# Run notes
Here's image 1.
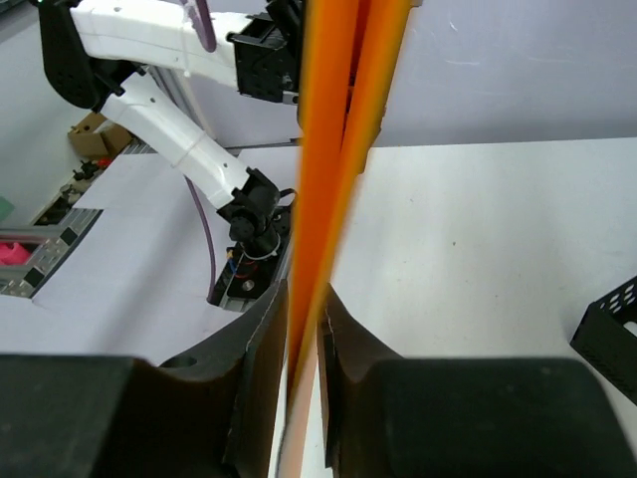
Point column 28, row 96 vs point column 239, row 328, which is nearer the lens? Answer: Point column 239, row 328
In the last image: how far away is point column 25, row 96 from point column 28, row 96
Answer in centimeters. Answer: 1.2 centimeters
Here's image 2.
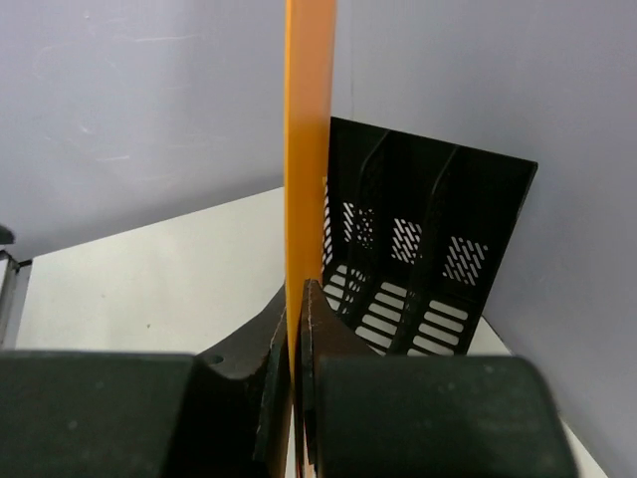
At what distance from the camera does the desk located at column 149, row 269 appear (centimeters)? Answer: 70.9 centimeters
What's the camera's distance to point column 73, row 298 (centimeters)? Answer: 67.5 centimeters
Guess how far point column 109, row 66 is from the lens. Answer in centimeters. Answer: 60.3 centimeters
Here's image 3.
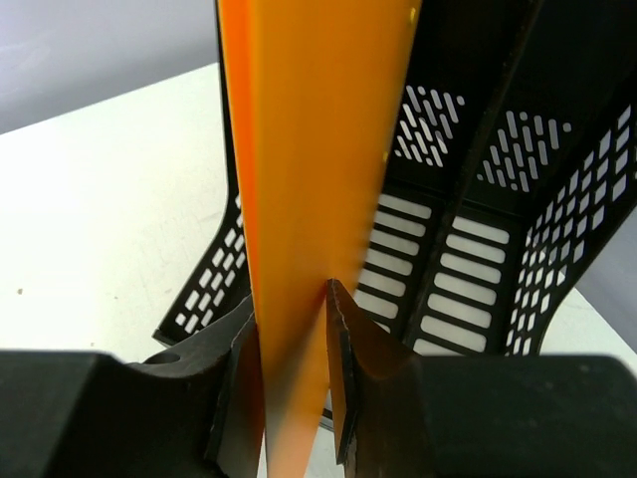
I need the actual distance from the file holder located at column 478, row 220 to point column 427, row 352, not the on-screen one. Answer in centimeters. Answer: 15.2 centimeters
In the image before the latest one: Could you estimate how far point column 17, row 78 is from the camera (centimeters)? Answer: 57.1 centimeters
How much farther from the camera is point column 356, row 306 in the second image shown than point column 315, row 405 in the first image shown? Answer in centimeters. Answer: 13.5 centimeters
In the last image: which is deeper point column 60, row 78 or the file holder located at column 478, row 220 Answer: Point column 60, row 78
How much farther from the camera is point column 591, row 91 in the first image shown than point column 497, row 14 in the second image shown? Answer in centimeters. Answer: 23.2 centimeters
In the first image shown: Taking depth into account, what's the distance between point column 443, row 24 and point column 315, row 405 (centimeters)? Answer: 59.9 centimeters
